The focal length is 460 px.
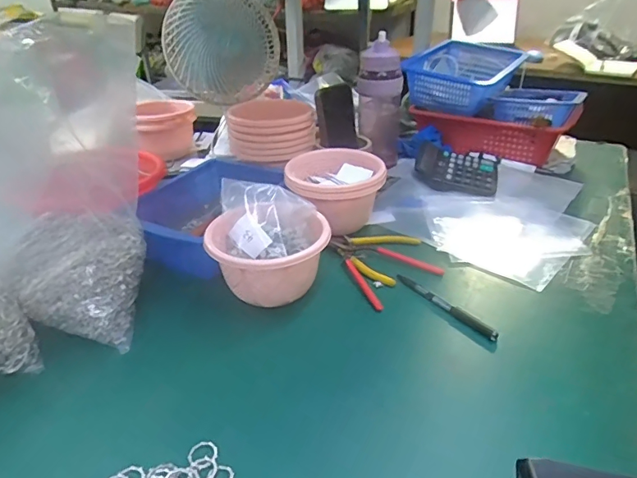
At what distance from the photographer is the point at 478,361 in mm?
505

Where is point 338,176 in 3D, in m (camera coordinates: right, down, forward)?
(0.034, -0.106, 0.778)

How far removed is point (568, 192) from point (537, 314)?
394mm

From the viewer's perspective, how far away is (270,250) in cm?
57.9

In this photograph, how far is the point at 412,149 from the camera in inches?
38.42

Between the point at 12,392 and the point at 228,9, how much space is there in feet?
2.279

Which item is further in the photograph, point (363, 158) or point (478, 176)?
point (478, 176)

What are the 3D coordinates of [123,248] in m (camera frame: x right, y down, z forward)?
(-0.236, 0.011, 0.559)

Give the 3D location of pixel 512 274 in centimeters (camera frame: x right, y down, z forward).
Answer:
(26.2, 4.8, 62.3)

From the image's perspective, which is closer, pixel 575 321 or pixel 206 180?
pixel 575 321

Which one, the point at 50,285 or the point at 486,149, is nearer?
the point at 50,285

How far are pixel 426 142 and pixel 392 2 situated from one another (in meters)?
1.828

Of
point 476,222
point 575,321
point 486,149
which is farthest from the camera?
point 486,149

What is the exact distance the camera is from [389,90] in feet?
2.717

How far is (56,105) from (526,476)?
513mm

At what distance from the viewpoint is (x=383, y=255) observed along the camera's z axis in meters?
0.656

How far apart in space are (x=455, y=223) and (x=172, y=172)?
0.577m

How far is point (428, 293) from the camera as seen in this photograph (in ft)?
1.919

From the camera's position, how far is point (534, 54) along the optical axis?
192.5 centimetres

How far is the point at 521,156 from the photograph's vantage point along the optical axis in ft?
3.118

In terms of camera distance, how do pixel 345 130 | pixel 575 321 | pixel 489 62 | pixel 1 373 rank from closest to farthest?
pixel 1 373, pixel 575 321, pixel 345 130, pixel 489 62

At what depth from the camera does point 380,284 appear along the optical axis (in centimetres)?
60.6

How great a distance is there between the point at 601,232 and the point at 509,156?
1.017 feet
